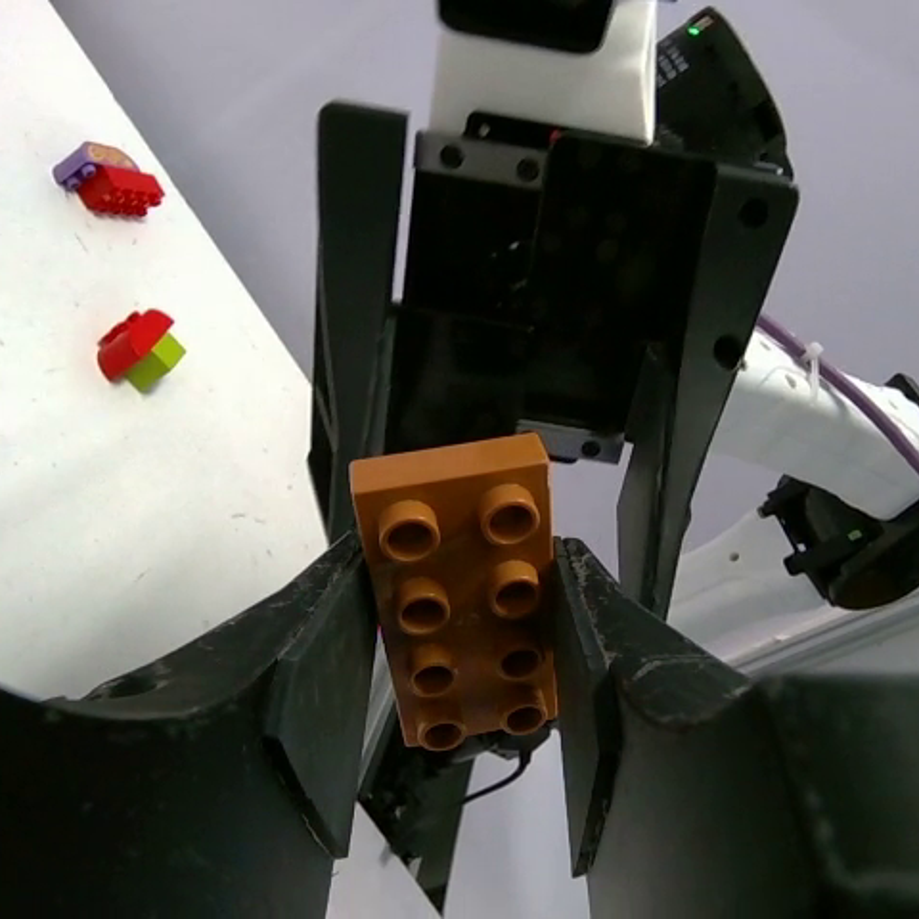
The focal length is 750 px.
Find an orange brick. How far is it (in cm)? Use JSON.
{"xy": [454, 517], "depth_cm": 12.2}
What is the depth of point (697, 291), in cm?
18.4
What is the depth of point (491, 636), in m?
0.135
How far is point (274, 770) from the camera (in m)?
0.079
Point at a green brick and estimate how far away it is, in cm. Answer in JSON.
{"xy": [165, 355], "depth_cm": 52.0}
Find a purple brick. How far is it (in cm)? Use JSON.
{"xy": [92, 154], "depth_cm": 55.4}
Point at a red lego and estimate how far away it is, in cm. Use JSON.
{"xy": [127, 192], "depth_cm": 57.9}
